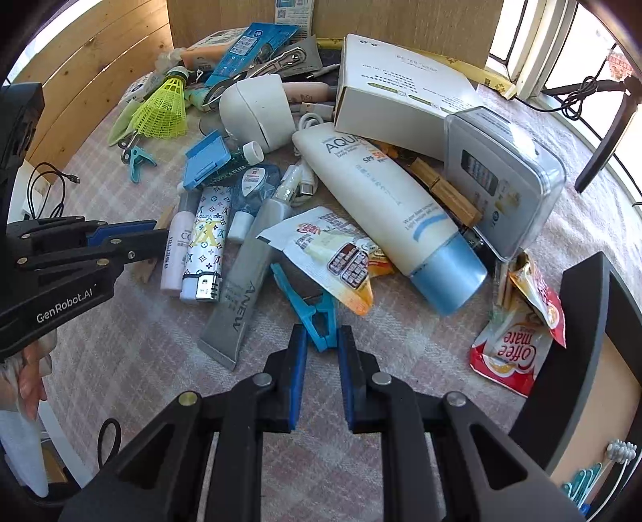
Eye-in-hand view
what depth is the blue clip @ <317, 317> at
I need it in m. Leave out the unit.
0.123

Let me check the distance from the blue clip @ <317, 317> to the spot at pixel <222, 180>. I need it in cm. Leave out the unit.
10.9

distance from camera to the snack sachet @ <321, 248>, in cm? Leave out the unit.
10.7

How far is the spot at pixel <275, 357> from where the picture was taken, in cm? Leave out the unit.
9.3

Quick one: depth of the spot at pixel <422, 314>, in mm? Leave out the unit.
126

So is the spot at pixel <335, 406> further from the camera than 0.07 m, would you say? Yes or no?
yes

